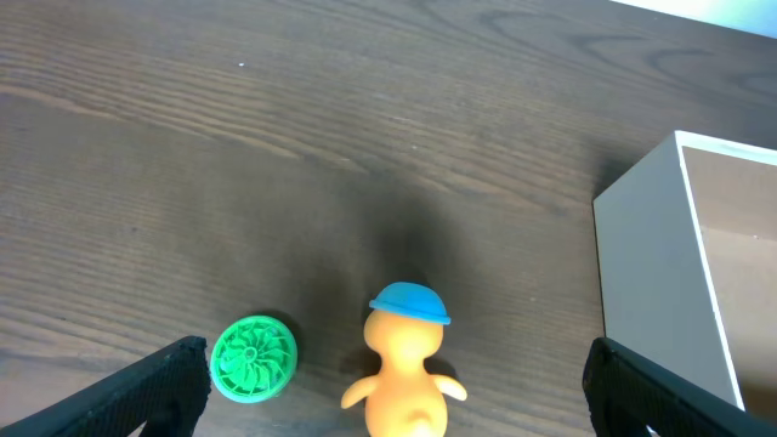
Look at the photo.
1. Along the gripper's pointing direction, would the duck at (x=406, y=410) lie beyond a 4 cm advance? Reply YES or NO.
YES
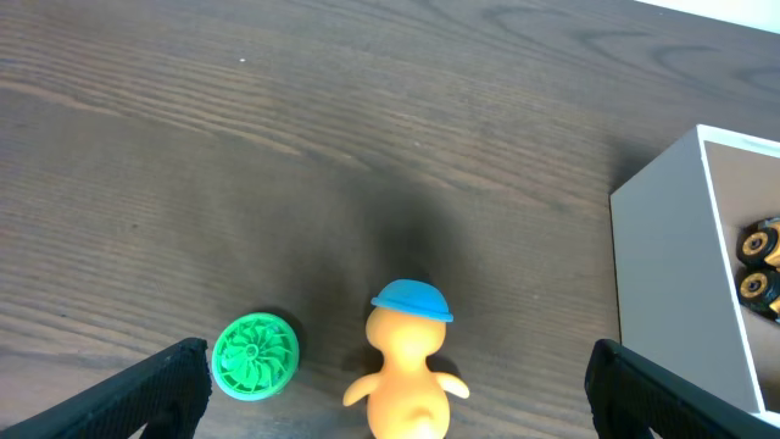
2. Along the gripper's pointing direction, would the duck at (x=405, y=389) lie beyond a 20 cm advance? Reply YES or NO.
NO
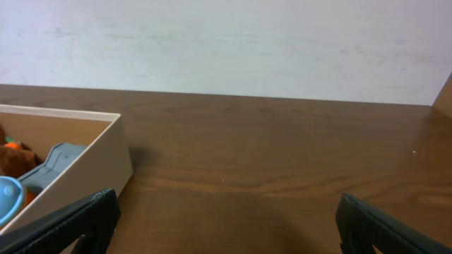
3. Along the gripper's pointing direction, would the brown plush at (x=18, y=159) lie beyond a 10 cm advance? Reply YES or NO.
YES
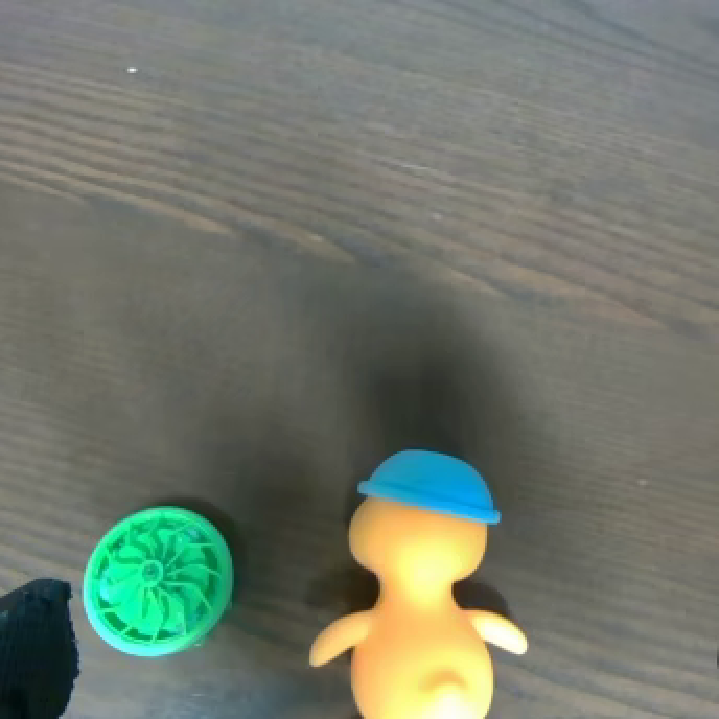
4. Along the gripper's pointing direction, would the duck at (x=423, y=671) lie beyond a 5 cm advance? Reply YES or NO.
YES
